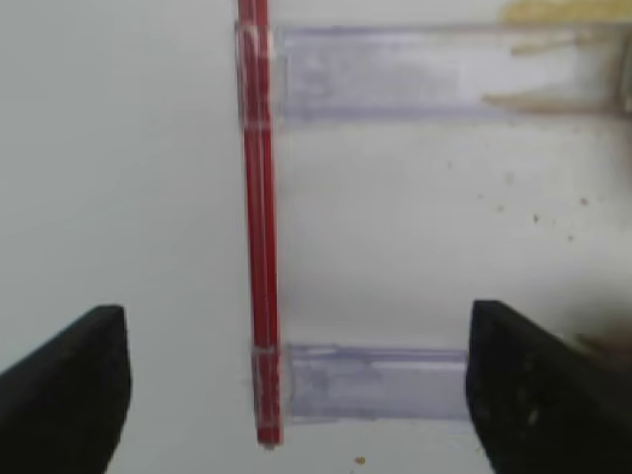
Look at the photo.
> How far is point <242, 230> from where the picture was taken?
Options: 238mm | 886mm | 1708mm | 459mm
238mm
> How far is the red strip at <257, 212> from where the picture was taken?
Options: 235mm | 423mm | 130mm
235mm
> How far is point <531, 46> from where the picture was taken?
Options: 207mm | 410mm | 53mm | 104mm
207mm
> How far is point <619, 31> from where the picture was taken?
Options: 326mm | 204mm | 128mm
204mm
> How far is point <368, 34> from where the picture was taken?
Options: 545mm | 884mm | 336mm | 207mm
207mm
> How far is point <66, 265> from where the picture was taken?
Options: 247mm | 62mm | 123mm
247mm
